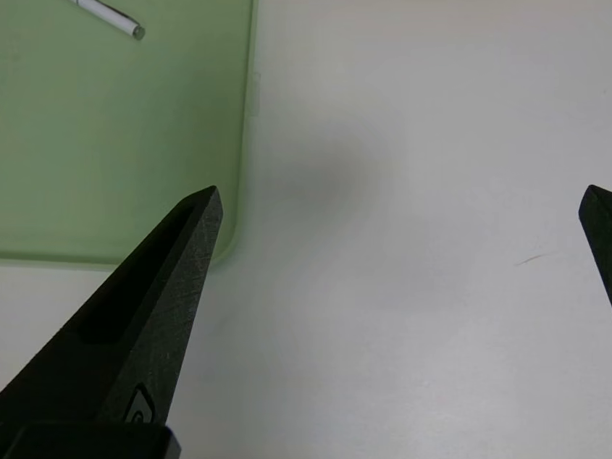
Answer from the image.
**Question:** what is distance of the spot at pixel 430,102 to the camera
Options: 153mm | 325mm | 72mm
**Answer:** 325mm

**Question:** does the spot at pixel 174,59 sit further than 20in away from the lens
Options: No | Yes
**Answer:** No

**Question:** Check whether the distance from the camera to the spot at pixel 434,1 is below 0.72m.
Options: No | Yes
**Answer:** Yes

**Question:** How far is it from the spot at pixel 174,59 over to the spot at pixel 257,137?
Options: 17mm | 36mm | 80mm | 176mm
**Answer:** 80mm

